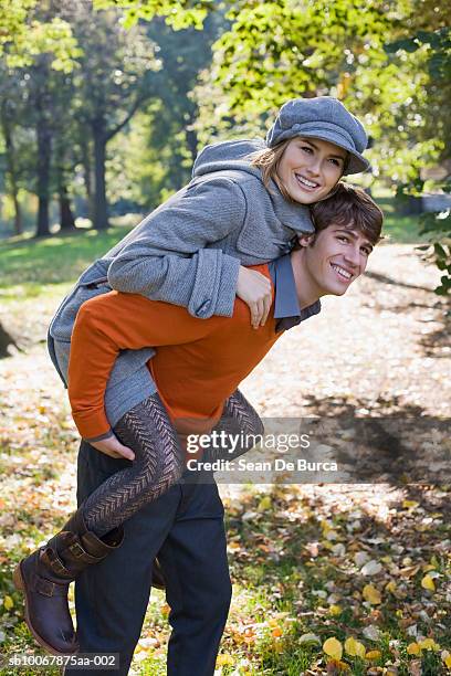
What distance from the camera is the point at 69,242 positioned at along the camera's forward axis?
113 feet

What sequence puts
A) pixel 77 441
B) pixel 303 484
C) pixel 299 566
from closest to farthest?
pixel 299 566 → pixel 303 484 → pixel 77 441

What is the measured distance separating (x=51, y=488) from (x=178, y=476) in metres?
3.47

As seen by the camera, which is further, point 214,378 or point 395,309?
point 395,309

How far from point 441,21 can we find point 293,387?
3594 millimetres

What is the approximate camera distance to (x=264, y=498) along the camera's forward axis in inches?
230

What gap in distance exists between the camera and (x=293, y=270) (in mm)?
2863

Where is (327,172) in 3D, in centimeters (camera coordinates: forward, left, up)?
(279, -32, 51)

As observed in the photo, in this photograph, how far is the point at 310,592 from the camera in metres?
4.54

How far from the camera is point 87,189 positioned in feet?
150

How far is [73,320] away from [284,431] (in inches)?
187

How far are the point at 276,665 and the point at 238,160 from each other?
219 centimetres

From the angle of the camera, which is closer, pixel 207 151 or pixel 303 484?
pixel 207 151

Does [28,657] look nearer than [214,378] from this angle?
No

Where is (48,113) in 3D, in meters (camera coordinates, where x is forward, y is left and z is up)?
(36.53, 7.24, 9.18)

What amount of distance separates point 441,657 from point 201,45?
129 ft

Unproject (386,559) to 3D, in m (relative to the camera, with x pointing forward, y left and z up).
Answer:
(4.80, -0.86, -1.19)

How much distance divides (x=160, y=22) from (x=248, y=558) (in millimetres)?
39721

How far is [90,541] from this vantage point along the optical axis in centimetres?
282

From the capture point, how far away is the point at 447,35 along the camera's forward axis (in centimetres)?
532

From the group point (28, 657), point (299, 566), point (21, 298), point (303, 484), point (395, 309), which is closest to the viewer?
point (28, 657)

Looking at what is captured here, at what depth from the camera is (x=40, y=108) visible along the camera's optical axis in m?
36.4

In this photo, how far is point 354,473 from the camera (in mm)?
6172
